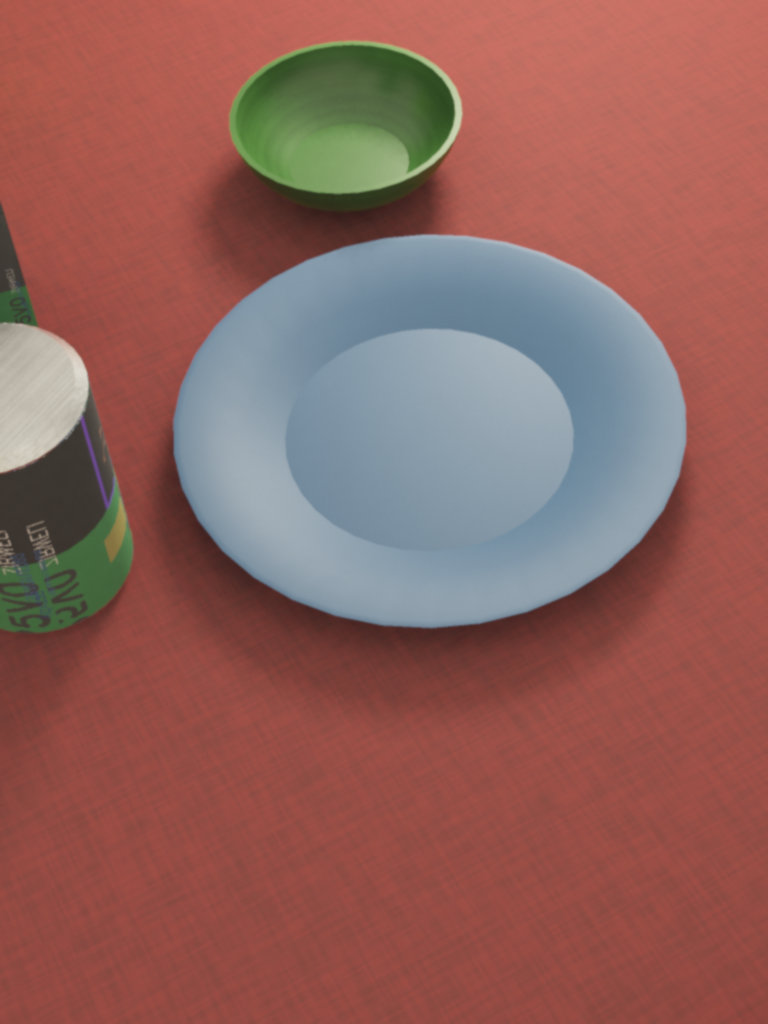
Operator: Which is closer to the camera if you compare the spot at <247, 528> and the bowl seen at <346, 124>? Answer in a sentence.
Robot: Between the spot at <247, 528> and the bowl seen at <346, 124>, the one that comes first in depth is the spot at <247, 528>.
Operator: How far does the spot at <223, 410> lie from the point of view of this shot? Answer in a sentence.
Robot: The estimated depth of the spot at <223, 410> from the camera is 72.2 centimetres.
Operator: Not the pixel distance, the real one: how far is the bowl seen at <346, 124> from the spot at <247, 528>? Answer in a sentence.
Robot: The 3D distance between the bowl seen at <346, 124> and the spot at <247, 528> comes to 26.5 centimetres.
